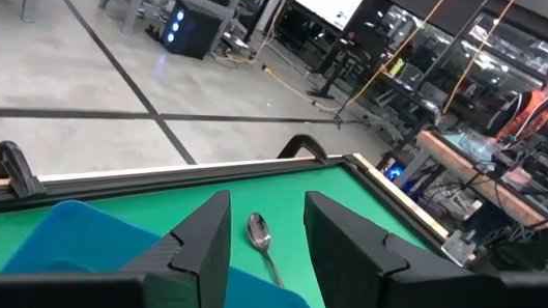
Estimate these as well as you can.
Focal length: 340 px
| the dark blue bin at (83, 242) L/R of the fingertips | Left |
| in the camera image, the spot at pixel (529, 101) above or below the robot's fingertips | Above |
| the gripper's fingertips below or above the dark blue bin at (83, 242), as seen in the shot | Above |
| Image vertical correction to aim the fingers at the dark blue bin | Down |
